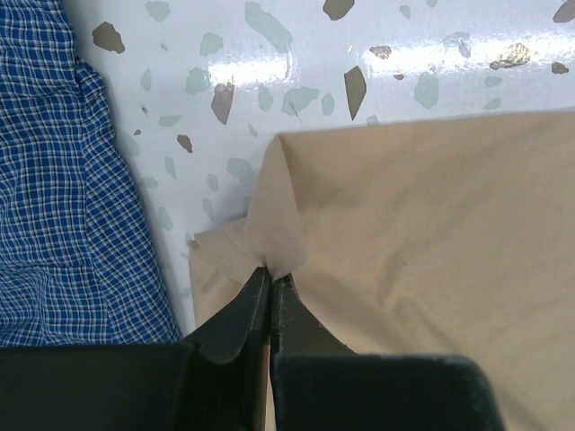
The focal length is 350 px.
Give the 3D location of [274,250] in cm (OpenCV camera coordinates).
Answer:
(-0.8, 1.4, 15.4)

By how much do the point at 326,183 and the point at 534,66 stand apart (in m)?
0.121

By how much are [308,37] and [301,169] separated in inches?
2.80

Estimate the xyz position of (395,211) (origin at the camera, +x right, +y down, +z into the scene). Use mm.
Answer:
(62, -4, 214)

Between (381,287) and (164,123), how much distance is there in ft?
0.568

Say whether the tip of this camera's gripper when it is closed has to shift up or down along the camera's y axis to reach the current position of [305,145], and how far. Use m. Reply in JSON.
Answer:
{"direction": "up", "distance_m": 0.066}

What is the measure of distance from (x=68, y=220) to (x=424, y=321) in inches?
9.41

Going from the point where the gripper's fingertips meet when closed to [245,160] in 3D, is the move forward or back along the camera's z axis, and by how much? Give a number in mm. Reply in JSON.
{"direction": "forward", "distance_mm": 63}

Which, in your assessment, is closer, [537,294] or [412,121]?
[412,121]

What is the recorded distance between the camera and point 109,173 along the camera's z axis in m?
0.209

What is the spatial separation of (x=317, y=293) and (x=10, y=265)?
201 millimetres

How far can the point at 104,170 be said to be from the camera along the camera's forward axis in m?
0.208

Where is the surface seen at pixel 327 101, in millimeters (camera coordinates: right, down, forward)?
(19, -65, 193)

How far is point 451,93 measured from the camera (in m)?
0.183

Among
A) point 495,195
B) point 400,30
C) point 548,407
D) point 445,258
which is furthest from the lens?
point 548,407

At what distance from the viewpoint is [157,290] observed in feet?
0.759

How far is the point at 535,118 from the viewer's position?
0.182 m

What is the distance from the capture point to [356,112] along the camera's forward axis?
0.633ft

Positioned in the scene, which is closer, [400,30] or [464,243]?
[400,30]

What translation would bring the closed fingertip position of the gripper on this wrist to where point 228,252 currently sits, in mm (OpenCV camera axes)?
(-34, -2, 82)

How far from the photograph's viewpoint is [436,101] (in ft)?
0.609

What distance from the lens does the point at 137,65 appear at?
0.200m

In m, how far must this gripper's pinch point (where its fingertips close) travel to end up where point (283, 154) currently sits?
0.084

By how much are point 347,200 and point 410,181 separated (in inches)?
1.51

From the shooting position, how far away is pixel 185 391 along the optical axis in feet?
0.120

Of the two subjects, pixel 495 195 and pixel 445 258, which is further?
pixel 445 258

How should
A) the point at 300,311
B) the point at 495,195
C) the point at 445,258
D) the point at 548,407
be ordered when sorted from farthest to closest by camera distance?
the point at 548,407 → the point at 445,258 → the point at 495,195 → the point at 300,311
